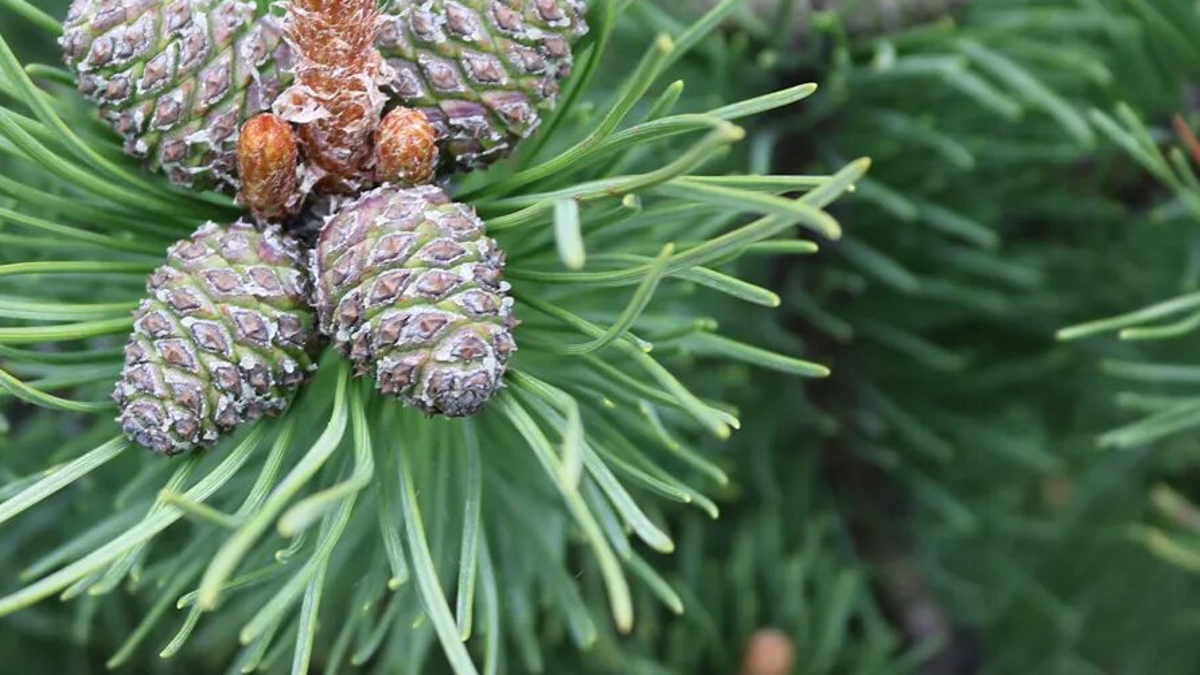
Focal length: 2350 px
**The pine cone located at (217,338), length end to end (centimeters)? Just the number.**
2.9

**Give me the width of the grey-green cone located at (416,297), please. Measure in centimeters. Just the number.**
2.1

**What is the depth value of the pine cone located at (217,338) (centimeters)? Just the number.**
26.4

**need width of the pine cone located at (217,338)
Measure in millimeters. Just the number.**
20

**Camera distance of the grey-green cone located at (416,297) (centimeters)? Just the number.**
26.2

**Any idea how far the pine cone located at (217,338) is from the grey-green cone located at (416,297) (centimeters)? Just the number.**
2.3

